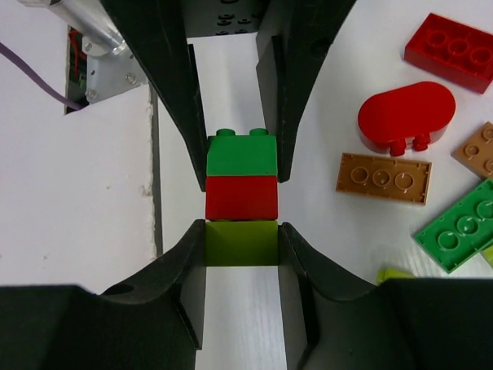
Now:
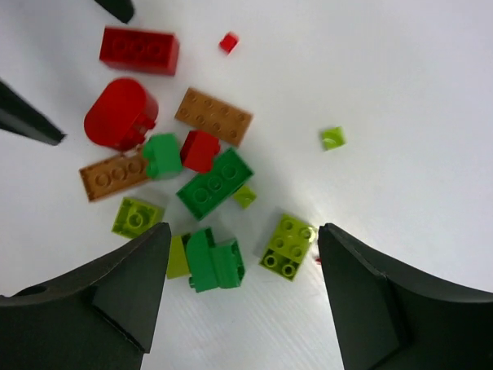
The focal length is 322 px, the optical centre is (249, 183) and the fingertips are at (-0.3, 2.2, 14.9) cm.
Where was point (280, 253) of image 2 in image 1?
out of view
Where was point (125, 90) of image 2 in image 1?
[434, 96]
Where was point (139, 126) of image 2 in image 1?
[410, 140]
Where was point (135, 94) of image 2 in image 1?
[444, 105]
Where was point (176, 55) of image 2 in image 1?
out of view
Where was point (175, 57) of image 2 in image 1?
out of view
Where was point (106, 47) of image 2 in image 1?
[419, 36]
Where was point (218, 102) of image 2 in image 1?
out of view
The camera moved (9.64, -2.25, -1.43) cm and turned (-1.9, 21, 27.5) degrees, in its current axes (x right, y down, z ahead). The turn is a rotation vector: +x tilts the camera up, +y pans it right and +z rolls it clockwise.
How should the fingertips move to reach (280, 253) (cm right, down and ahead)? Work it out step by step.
Same point in image 1: out of view, so can't triangulate
Estimated depth ≈ 26.0 cm
Right of the camera = (x - centre x) × depth / focal length = (280 - 249) × 26.0 / 322 = 2.5 cm
Down from the camera = (y - centre y) × depth / focal length = (253 - 183) × 26.0 / 322 = 5.7 cm
Offset = (right, down, depth) - fingertips = (2.5, 5.7, 26.0) - (-0.3, 2.2, 14.9) = (2.8, 3.5, 11.1) cm
If I closed now, would that point be between the fingertips? no
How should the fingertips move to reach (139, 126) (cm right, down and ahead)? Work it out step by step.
Same point in image 1: (410, 140)
Lens distortion: small
Corrected for the turn = (410, 140) rotated by (1.9, -21, -27.5) degrees = (249, 96)
Disparity in x = 249 - 139 = 110 px
Pixels from centre = 249 - 249 = 0 px
Depth = (focal length × move right - pixels from centre × move ahead) / disparity = (322 × 9.64 - 0 × (-1.43)) / 110 = (3104.08 - 0) / 110 = 3104.08 / 110 = 28.2 cm
Right of the camera = (x - centre x) × depth / focal length = (139 - 249) × 28.2 / 322 = -9.6 cm
Down from the camera = (y - centre y) × depth / focal length = (126 - 183) × 28.2 / 322 = -5.0 cm
Offset = (right, down, depth) - fingertips = (-9.6, -5.0, 28.2) - (-0.3, 2.2, 14.9) = (-9.3, -7.2, 13.3) cm
If I closed now, would that point be between the fingertips? no
